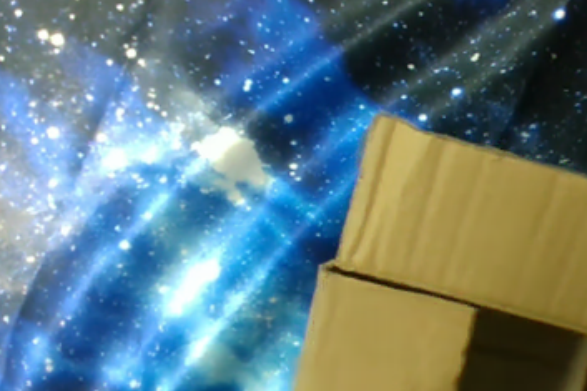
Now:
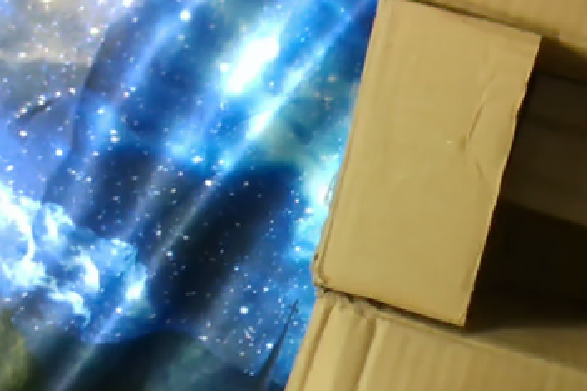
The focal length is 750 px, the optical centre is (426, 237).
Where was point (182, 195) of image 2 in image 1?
out of view
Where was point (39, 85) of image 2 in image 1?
out of view
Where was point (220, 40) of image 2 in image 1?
[160, 265]
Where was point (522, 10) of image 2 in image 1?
[456, 285]
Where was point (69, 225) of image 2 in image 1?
out of view
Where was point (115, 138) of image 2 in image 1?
[49, 367]
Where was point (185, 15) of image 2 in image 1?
[124, 245]
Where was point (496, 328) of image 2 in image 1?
out of view
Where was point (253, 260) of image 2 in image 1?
out of view
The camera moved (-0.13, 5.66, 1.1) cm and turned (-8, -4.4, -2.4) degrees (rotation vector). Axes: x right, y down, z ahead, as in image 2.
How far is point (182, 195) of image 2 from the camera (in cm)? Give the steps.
Same point in image 1: out of view, so can't triangulate
Estimated depth ~ 40.5 cm
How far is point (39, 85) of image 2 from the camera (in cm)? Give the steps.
Same point in image 1: out of view, so can't triangulate
Estimated depth ~ 40.8 cm
